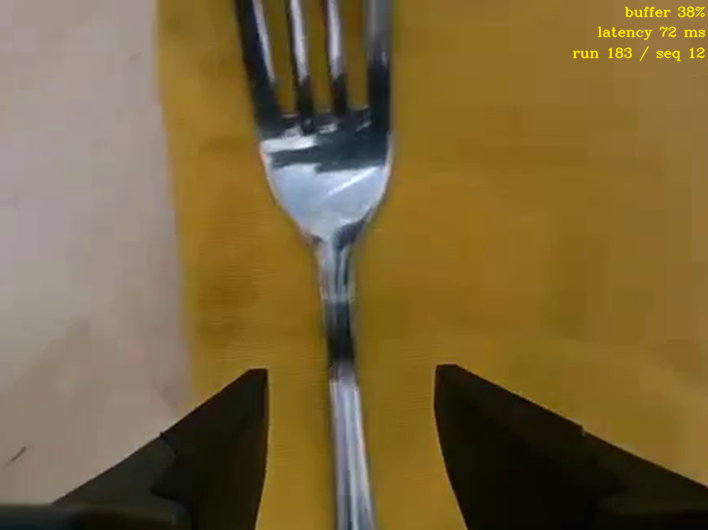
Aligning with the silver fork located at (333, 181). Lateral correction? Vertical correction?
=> left: 0.2 in, up: 1.6 in
